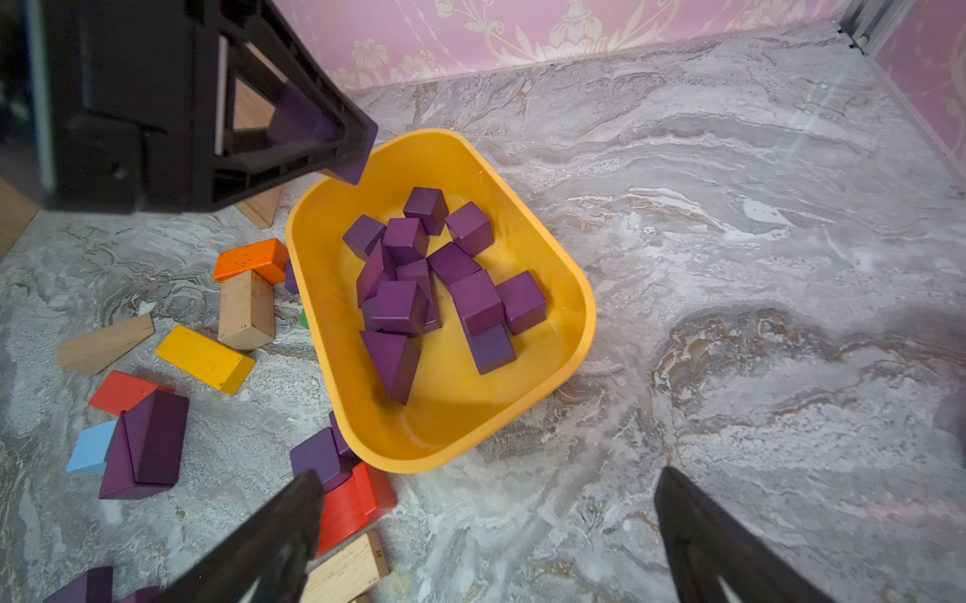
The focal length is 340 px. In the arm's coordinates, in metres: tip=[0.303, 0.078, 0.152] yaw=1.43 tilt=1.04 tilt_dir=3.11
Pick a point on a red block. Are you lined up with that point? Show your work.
Red block: at (350, 501)
Spot straight below the gripper: (522, 510)
Error right in the picture ≈ -0.108 m
Error up in the picture ≈ 0.003 m
Picture right, in the arm's axes = (cos(yaw), sin(yaw)) = (cos(1.43), sin(1.43)) = (0.140, 0.990)
Picture up, in the arm's axes = (-sin(yaw), cos(yaw)) = (-0.990, 0.140)
Move = error right × picture right + error up × picture up = -0.108 × (0.140, 0.990) + 0.003 × (-0.990, 0.140) = (-0.018, -0.106) m
New position = tip + move = (0.303, 0.078) + (-0.018, -0.106) = (0.285, -0.028) m
Length of the move = √((-0.018)² + (-0.106)²) = 0.108 m
Lined up (within 0.02 m)? 0.108 ≥ 0.02, so no
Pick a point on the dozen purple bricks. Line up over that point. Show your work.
Dozen purple bricks: at (454, 264)
Spot straight below the gripper: (522, 510)
Error right in the picture ≈ -0.046 m
Error up in the picture ≈ 0.163 m
Picture right, in the arm's axes = (cos(yaw), sin(yaw)) = (cos(1.43), sin(1.43)) = (0.140, 0.990)
Picture up, in the arm's axes = (-sin(yaw), cos(yaw)) = (-0.990, 0.140)
Move = error right × picture right + error up × picture up = -0.046 × (0.140, 0.990) + 0.163 × (-0.990, 0.140) = (-0.168, -0.023) m
New position = tip + move = (0.303, 0.078) + (-0.168, -0.023) = (0.135, 0.055) m
Length of the move = √((-0.168)² + (-0.023)²) = 0.170 m
Lined up to begin with (within 0.02 m)? 0.170 ≥ 0.02, so no
